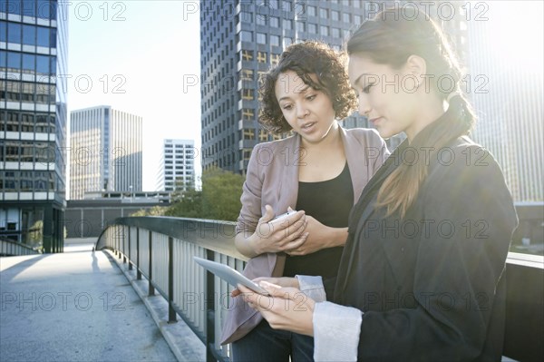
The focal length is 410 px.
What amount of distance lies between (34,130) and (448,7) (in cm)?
7345

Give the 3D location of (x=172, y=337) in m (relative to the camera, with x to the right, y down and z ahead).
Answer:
(-0.99, 1.56, 4.15)

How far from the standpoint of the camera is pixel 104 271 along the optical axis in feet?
29.9

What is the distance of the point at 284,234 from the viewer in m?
1.62

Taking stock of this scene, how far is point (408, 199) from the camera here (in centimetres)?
106

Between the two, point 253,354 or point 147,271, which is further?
point 147,271

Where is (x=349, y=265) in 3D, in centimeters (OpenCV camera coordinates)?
(23, 25, 121)

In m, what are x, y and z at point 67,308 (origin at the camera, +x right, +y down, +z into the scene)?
(-2.71, 1.68, 5.50)

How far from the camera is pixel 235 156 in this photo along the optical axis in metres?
60.9

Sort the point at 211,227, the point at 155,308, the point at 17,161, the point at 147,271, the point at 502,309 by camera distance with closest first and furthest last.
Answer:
the point at 502,309 < the point at 211,227 < the point at 155,308 < the point at 147,271 < the point at 17,161

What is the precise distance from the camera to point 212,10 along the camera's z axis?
233 ft

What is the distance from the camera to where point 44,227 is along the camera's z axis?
43.4 m

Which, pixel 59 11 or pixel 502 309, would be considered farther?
pixel 59 11

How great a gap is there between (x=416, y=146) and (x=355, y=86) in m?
0.30

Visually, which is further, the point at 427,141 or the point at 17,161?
the point at 17,161

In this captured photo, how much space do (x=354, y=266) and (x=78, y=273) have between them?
891 cm

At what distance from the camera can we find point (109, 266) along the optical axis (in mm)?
10312

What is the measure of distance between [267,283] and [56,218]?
178 ft

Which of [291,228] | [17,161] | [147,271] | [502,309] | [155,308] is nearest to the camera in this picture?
[502,309]

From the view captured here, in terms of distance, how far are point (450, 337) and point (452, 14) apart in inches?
3510

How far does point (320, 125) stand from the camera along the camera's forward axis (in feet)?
6.34

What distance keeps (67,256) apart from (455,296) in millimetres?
15272

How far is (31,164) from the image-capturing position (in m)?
43.8
